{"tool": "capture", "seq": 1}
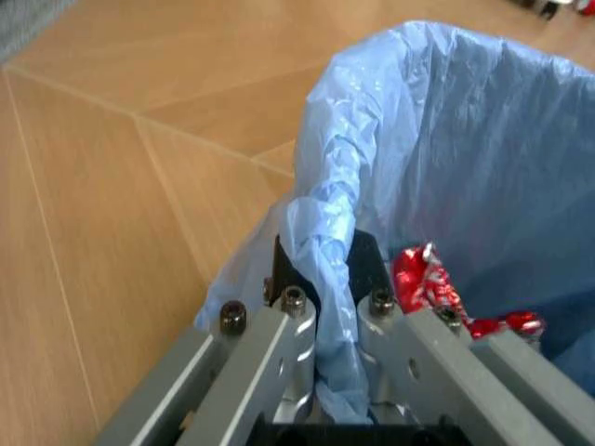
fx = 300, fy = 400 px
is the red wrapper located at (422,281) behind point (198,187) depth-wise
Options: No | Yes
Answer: No
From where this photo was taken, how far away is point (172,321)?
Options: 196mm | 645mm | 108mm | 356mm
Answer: 356mm
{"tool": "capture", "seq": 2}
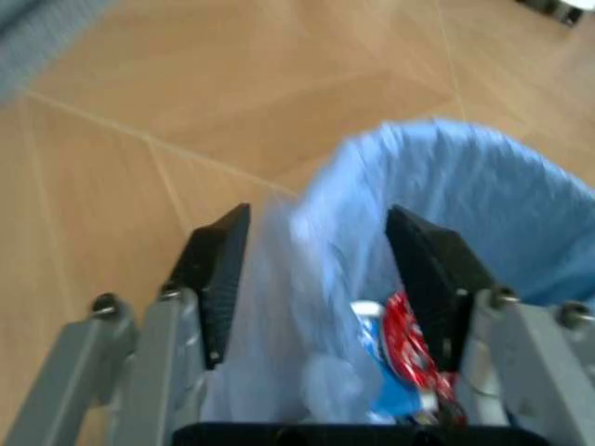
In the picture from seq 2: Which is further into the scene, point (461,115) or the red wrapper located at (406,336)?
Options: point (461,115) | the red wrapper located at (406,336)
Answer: point (461,115)
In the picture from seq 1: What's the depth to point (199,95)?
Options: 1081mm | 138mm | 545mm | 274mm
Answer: 545mm
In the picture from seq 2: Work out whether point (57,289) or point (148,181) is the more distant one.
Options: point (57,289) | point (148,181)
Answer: point (148,181)
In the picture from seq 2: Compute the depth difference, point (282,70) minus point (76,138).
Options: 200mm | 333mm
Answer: 200mm
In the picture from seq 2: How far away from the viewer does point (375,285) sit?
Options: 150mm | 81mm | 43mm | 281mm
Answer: 281mm
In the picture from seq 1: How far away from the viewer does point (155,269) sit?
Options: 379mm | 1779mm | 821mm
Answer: 379mm
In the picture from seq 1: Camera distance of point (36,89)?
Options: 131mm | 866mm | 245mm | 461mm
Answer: 461mm
